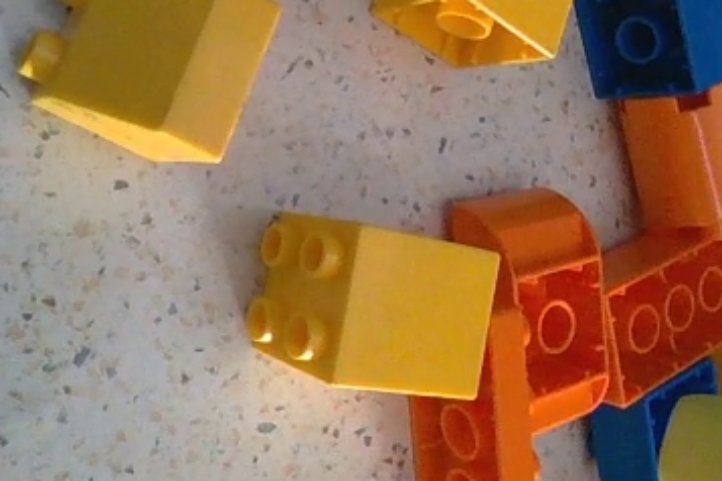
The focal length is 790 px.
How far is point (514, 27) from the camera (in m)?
0.17
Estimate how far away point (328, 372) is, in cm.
15.0
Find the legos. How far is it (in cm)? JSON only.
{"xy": [391, 308], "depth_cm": 15.4}
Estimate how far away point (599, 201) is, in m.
0.23
